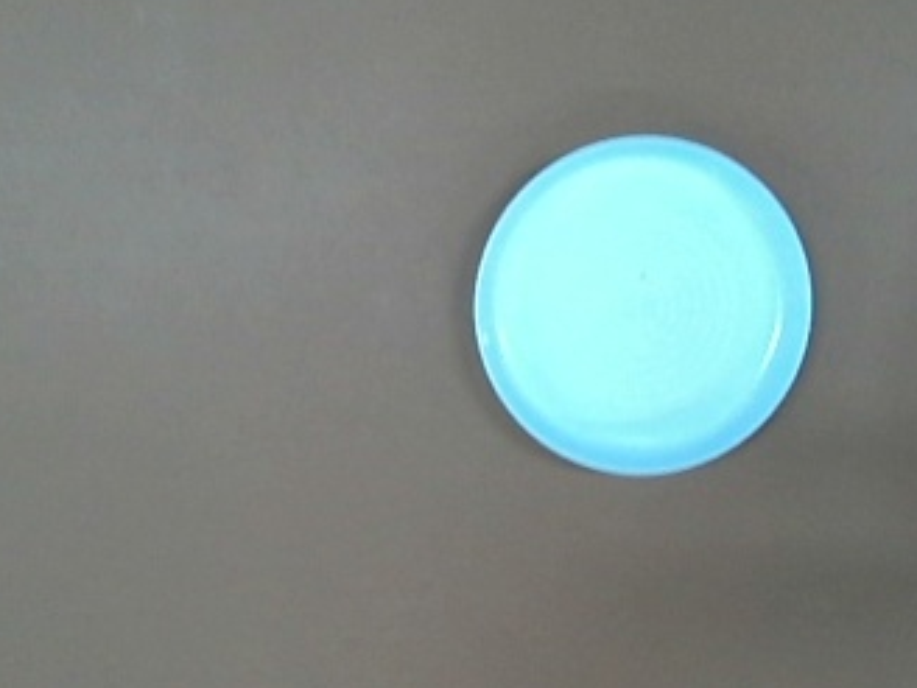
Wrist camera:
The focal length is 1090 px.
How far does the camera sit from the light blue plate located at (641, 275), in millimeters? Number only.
612
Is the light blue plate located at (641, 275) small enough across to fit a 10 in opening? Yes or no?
yes
